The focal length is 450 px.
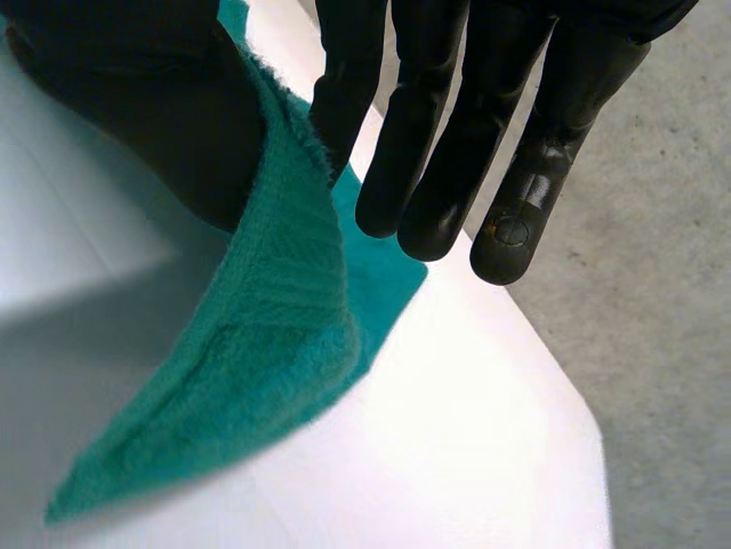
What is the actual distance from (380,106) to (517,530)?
22.69 inches

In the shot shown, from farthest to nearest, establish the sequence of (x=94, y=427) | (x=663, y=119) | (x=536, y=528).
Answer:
1. (x=663, y=119)
2. (x=536, y=528)
3. (x=94, y=427)

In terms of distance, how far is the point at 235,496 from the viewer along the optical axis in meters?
0.199

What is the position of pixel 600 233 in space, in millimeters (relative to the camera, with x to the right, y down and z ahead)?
(326, -50, 611)

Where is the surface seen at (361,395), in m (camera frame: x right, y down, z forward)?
(0.000, 0.083, 0.301)

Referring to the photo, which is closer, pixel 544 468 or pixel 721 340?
pixel 544 468

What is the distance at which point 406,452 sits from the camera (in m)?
0.300

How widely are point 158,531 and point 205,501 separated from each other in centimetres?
2.1

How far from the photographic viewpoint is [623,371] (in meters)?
0.644

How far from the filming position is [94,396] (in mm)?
180

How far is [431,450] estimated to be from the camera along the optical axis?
322mm

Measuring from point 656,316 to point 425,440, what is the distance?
45.9 cm

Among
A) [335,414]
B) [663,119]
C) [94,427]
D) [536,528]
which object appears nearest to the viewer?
[94,427]

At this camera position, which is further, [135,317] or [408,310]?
[408,310]

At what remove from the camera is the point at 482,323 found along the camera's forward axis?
21.27 inches

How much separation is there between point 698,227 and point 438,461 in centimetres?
48.1

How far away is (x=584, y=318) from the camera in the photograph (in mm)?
648

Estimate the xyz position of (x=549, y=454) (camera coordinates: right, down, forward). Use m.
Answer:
(0.199, 0.194, 0.473)

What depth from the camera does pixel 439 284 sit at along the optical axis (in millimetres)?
512

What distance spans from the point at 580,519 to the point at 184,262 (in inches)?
17.77

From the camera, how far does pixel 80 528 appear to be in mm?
155

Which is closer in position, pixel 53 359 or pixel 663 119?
pixel 53 359

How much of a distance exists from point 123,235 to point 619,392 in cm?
68.5
